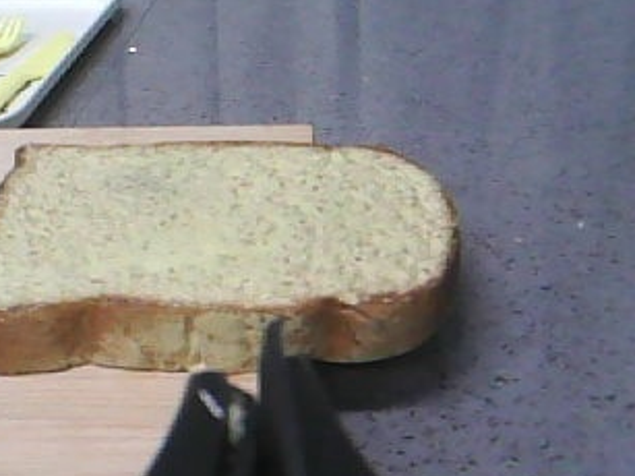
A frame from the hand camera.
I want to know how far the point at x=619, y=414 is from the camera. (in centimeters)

Around 27.3 cm.

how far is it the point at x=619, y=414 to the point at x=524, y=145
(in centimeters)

~18.4 cm

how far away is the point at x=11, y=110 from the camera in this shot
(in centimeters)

Approximately 44.1 cm.

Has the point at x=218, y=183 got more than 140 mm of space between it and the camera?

yes

